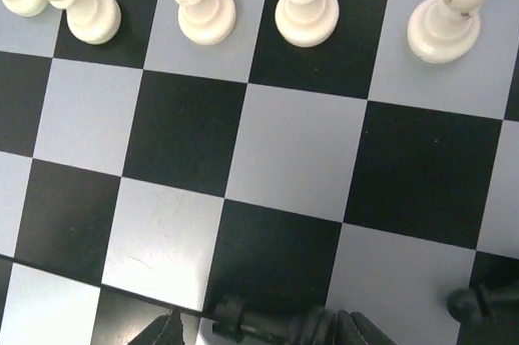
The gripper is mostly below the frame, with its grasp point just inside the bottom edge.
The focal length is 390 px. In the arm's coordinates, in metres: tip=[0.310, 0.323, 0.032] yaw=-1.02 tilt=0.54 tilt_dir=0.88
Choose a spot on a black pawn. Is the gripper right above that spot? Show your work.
Black pawn: at (303, 336)
Going straight down, the gripper lands at: (260, 332)
Offset right in the image ≈ 0.011 m
Offset up in the image ≈ 0.000 m
Image right, in the arm's axes = (cos(yaw), sin(yaw)) = (cos(-1.02), sin(-1.02)) = (0.523, -0.852)
Image up, in the arm's axes = (-sin(yaw), cos(yaw)) = (0.852, 0.523)
Move = offset right × image right + offset up × image up = 0.011 × (0.523, -0.852) + 0.000 × (0.852, 0.523) = (0.006, -0.009) m
New position = tip + move = (0.310, 0.323) + (0.006, -0.009) = (0.316, 0.314) m
Distance to move = √(0.006² + (-0.009)²) = 0.011 m
Lined up (within 0.02 m)? 0.011 < 0.02, so yes
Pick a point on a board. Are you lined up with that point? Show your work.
Board: at (119, 181)
Going straight down, the gripper lands at: (260, 332)
Offset right in the image ≈ -0.041 m
Offset up in the image ≈ 0.040 m
Image right, in the arm's axes = (cos(yaw), sin(yaw)) = (cos(-1.02), sin(-1.02)) = (0.523, -0.852)
Image up, in the arm's axes = (-sin(yaw), cos(yaw)) = (0.852, 0.523)
Move = offset right × image right + offset up × image up = -0.041 × (0.523, -0.852) + 0.040 × (0.852, 0.523) = (0.013, 0.056) m
New position = tip + move = (0.310, 0.323) + (0.013, 0.056) = (0.323, 0.379) m
Distance to move = √(0.013² + 0.056²) = 0.057 m
Lined up (within 0.02 m)? 0.057 ≥ 0.02, so no
